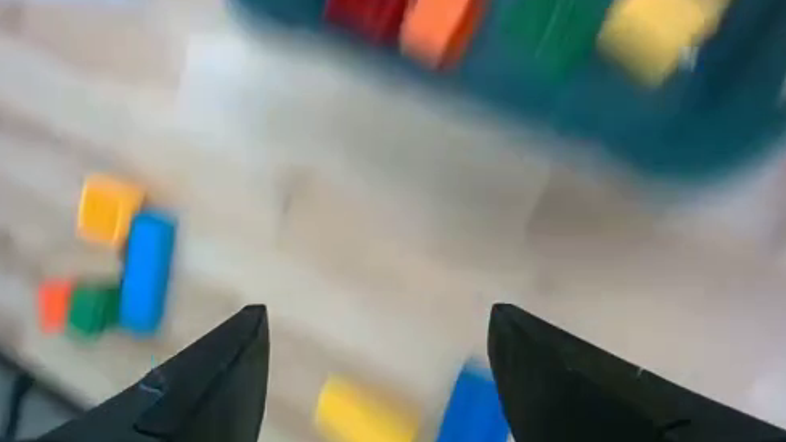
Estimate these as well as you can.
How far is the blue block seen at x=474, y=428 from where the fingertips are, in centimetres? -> 17.2 cm
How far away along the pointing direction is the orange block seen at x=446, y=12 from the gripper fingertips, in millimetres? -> 141 mm
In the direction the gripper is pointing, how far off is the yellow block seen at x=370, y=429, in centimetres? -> 13.2 cm
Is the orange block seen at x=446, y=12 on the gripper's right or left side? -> right
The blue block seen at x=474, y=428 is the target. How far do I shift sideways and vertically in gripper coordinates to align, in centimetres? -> 5.5 cm right; 11.9 cm down
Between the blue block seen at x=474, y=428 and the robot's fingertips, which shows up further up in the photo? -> the robot's fingertips
